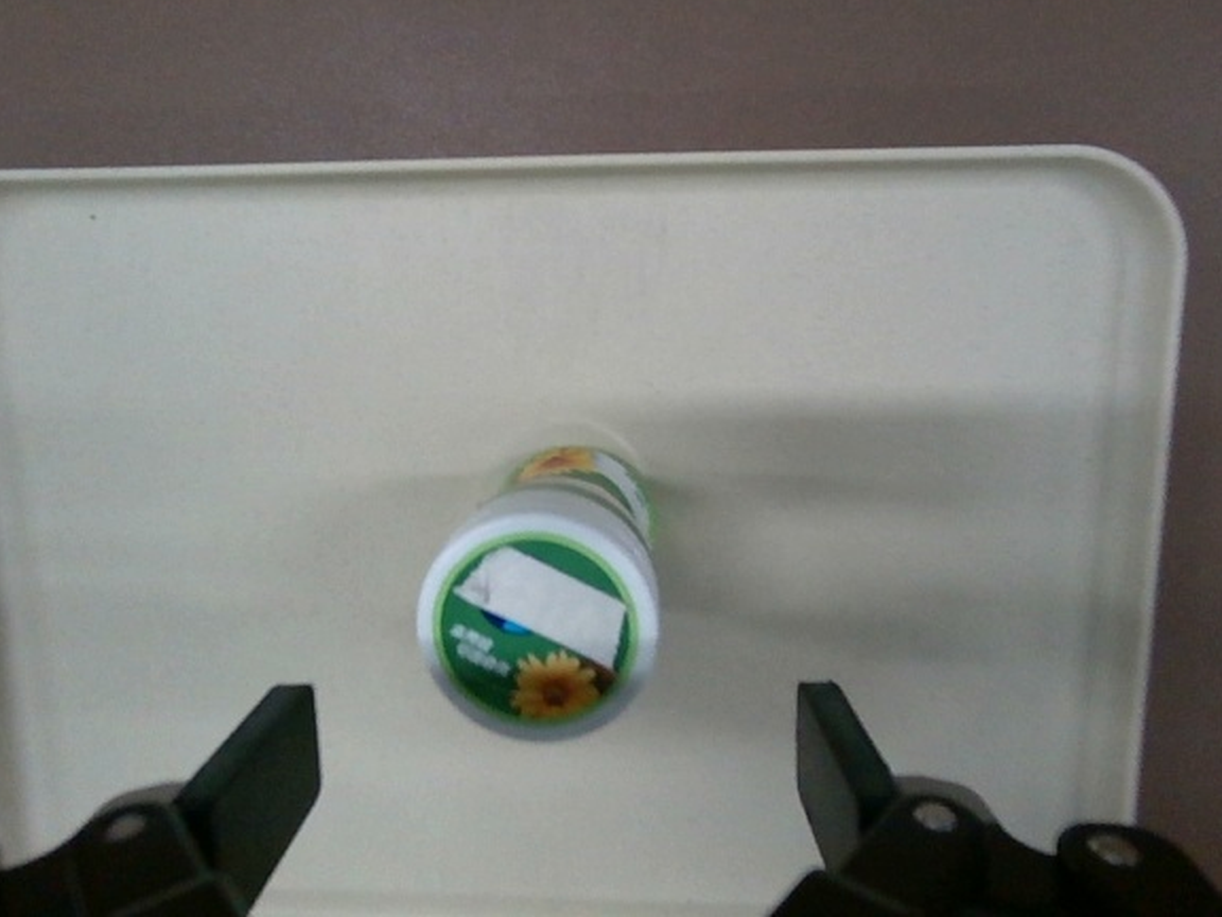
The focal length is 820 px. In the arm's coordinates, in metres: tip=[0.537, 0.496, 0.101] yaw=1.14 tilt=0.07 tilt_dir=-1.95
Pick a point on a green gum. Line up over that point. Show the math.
Green gum: at (542, 614)
Where the gripper would land: (570, 654)
Error right in the image ≈ -0.006 m
Error up in the image ≈ 0.010 m
Image right, in the arm's axes = (cos(yaw), sin(yaw)) = (cos(1.14), sin(1.14)) = (0.418, 0.909)
Image up, in the arm's axes = (-sin(yaw), cos(yaw)) = (-0.909, 0.418)
Move = error right * image right + error up * image up = -0.006 * (0.418, 0.909) + 0.010 * (-0.909, 0.418) = (-0.012, -0.001) m
Goal = tip + move = (0.537, 0.496) + (-0.012, -0.001) = (0.525, 0.495) m
Distance to move = sqrt((-0.012)^2 + (-0.001)^2) = 0.012 m
Lined up before moving (within 0.02 m)? 0.012 < 0.02, so yes
